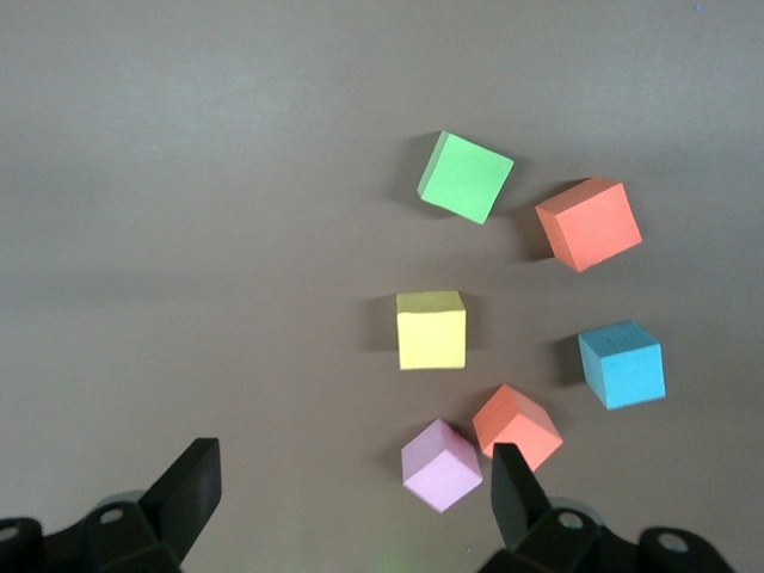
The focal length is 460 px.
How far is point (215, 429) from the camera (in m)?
0.550
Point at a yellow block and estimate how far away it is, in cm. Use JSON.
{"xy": [430, 330], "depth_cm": 44.2}
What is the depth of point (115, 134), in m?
0.442
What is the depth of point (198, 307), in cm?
50.0
